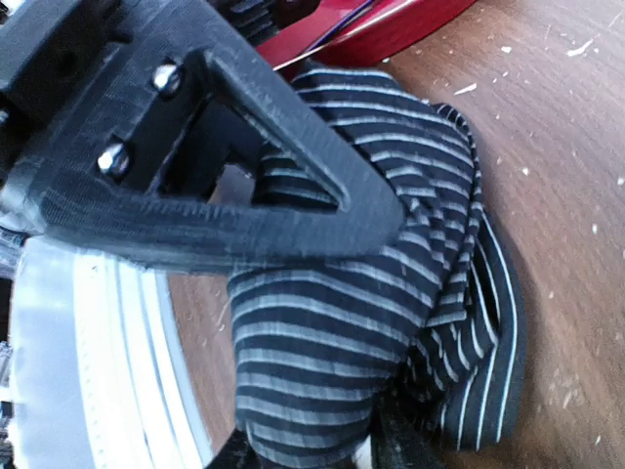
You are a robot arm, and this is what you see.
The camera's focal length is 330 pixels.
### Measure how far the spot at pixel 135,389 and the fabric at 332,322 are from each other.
Looks like 17.0 cm.

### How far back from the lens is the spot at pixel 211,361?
That's 14.0 cm.

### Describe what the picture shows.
A close-up of a black gripper at a dark cloth with light stripes, above a brown surface, with part of a red object at the top and a pale curved object at the lower left.

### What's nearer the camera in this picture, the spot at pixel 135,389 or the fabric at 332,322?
The fabric at 332,322 is the nearer one.

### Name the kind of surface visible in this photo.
A brown wood-look surface with pale specks

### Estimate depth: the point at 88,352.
I'd say 20.8 cm.

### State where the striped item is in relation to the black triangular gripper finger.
The striped cloth is next to the black gripper finger, which partly covers it.

